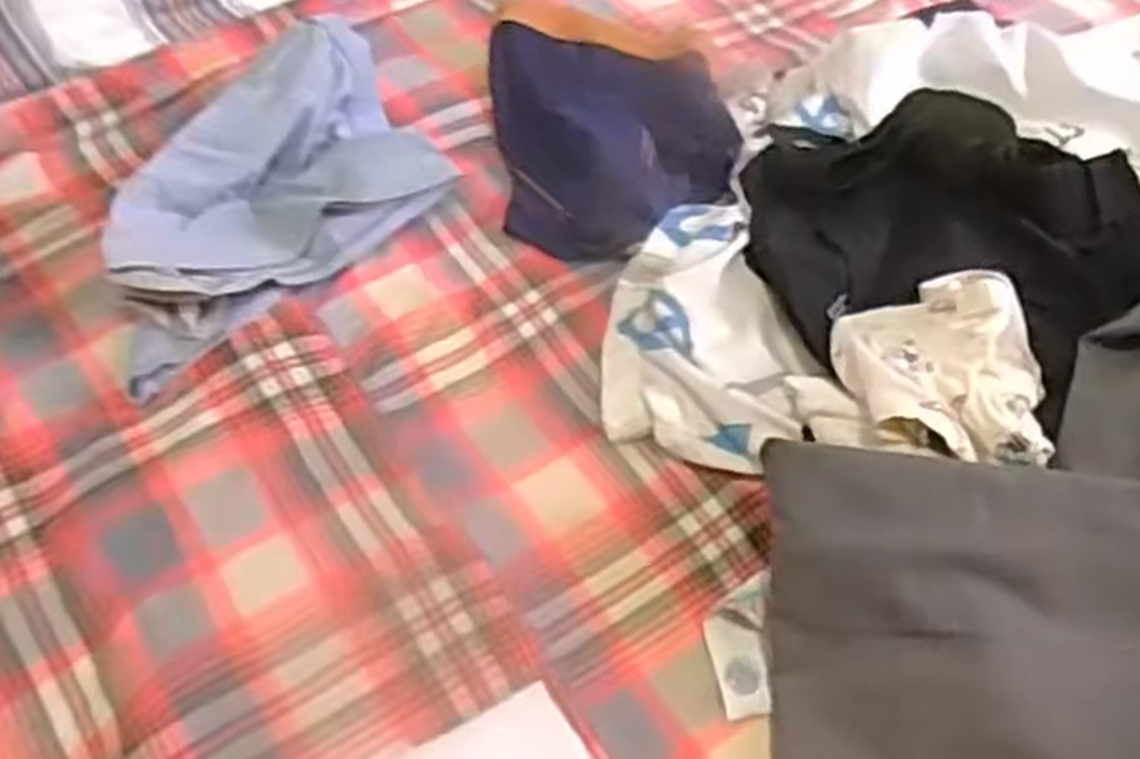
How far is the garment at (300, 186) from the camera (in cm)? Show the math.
Edges: (129, 392), (455, 166)
Actual size ≈ 25.5 cm
Size in pixels = √((455 - 129)² + (392 - 166)²) = 397 px
Focal length ≈ 1130 px
Depth = focal length × actual size / size in pixels = 1130 × 25.5 / 397 = 72.6 cm
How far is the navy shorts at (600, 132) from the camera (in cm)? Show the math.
Edges: (572, 8), (572, 262)
Actual size ≈ 18.4 cm
Size in pixels = 262 - 8 = 254 px
Depth = focal length × actual size / size in pixels = 1130 × 18.4 / 254 = 81.9 cm
